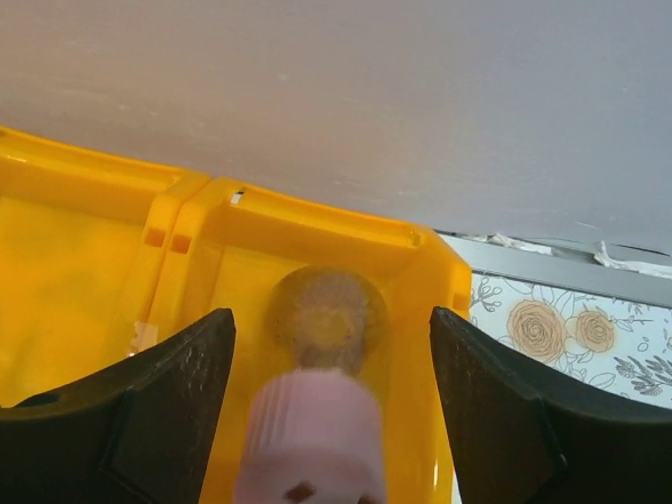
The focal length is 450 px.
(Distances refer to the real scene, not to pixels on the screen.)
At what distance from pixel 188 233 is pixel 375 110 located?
105 mm

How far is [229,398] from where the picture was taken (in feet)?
0.725

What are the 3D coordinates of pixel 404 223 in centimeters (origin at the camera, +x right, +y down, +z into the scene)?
(3.5, -1.5, 23.1)

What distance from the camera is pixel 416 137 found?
0.749 ft

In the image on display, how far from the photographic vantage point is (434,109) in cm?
21.0

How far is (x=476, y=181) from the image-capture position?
0.257 m

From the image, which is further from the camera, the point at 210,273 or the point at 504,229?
the point at 504,229

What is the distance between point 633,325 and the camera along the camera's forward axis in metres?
0.286

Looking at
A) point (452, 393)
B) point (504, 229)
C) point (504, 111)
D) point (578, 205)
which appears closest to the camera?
point (452, 393)

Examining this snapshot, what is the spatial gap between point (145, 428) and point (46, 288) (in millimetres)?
181

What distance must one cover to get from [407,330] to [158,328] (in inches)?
4.41

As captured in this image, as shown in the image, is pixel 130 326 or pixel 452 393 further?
pixel 130 326

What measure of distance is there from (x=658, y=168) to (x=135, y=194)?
27.0 cm

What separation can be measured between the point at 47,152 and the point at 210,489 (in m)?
0.175

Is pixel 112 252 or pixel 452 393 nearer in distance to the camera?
pixel 452 393

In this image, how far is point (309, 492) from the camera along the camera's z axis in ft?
0.455

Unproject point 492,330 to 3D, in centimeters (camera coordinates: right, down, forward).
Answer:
(9.3, 4.7, 26.6)

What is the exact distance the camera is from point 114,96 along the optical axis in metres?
0.218

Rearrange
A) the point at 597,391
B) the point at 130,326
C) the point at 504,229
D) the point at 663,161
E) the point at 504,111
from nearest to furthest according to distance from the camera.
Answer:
the point at 597,391 < the point at 130,326 < the point at 504,111 < the point at 663,161 < the point at 504,229

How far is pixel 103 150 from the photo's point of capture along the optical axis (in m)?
0.252

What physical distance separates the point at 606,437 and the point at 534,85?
17.8 cm

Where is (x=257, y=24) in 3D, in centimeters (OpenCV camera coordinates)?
(-3.1, -9.0, 17.7)

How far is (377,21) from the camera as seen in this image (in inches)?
6.79
